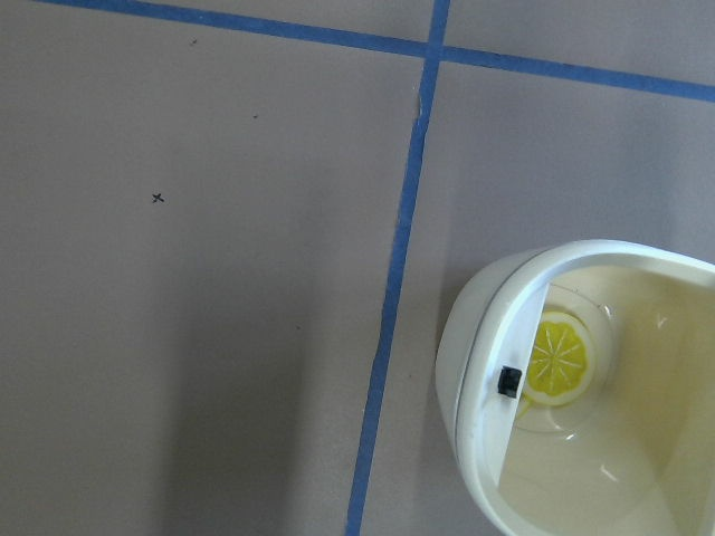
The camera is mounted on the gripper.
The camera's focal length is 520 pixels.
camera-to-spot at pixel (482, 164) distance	34.3 cm.
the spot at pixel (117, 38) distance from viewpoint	34.7 cm.
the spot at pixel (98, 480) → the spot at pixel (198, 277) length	15.5 cm.
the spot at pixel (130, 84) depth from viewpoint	34.7 cm.
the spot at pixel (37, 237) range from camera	35.0 cm.
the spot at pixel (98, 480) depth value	35.2 cm.
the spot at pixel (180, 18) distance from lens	34.6 cm.
